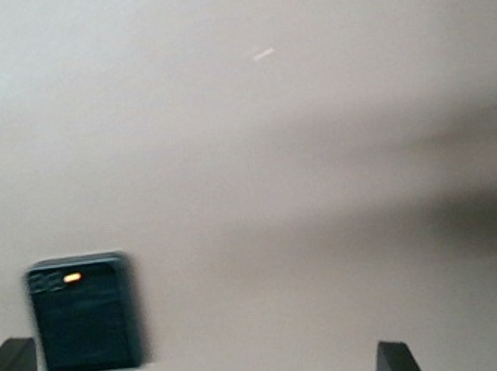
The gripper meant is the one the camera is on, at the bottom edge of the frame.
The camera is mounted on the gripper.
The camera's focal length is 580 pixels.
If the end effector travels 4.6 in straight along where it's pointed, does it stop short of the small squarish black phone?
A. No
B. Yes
B
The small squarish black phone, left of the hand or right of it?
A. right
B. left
B
